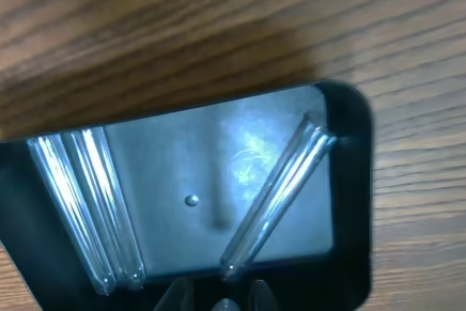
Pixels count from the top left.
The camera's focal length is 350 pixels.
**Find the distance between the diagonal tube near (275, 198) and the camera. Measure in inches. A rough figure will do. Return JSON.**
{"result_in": 8}

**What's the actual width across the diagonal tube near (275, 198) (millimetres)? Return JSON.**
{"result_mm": 19}

